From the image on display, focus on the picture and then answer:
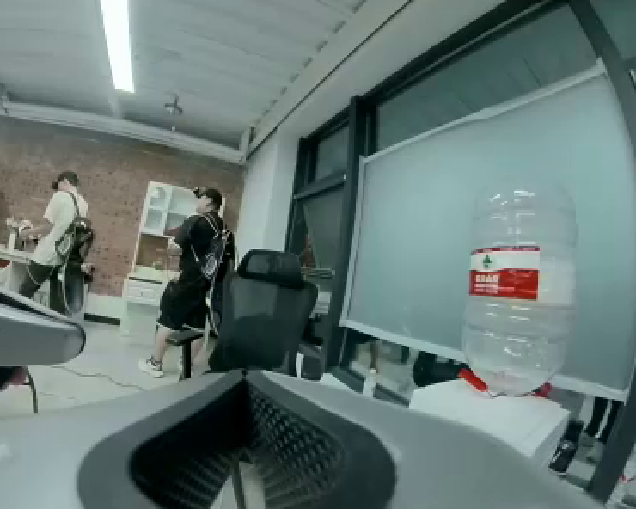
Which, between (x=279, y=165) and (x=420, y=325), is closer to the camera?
(x=420, y=325)

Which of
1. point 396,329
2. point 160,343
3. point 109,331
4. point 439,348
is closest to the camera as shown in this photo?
point 439,348

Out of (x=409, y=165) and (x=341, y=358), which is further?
(x=341, y=358)

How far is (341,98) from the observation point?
6.694ft

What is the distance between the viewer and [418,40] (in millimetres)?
1370

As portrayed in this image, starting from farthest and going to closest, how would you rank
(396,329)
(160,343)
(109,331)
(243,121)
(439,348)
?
(243,121) → (109,331) → (160,343) → (396,329) → (439,348)

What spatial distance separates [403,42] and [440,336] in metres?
1.712

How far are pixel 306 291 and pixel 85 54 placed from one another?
2.870m

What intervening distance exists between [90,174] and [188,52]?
77.01 inches

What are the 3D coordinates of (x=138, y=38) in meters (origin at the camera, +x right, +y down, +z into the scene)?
(-1.364, -1.834, 1.420)

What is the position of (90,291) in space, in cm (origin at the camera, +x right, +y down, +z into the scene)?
(-266.0, 47.7, 231.5)

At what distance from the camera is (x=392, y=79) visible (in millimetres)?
1721

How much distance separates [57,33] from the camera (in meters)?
1.061

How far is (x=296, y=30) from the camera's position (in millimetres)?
1581

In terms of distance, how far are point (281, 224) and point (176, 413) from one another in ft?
8.505

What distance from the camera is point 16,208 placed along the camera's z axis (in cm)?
176.3

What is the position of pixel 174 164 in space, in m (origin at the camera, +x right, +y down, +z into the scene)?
(-1.791, -1.182, 2.871)

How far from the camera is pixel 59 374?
3.806 ft

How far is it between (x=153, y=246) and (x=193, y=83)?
194.0 centimetres

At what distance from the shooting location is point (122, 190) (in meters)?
2.522

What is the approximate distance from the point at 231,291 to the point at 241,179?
8.029ft

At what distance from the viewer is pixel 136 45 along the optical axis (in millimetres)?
1491

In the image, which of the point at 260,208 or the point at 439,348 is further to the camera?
the point at 260,208
